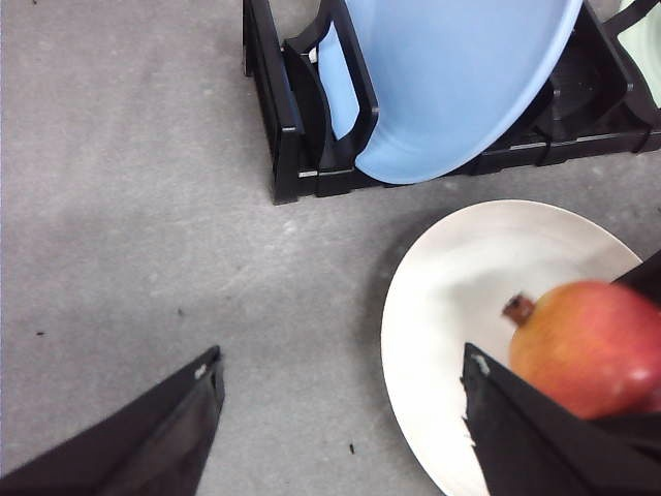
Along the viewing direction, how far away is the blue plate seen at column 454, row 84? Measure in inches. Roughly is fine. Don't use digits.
Eleven inches
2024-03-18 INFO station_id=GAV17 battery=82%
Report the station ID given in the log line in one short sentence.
The station ID is GAV17.
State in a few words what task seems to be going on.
Moving a fruit at a plate
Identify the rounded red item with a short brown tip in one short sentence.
It looks like a pomegranate, possibly a toy one.
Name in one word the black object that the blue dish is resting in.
Rack
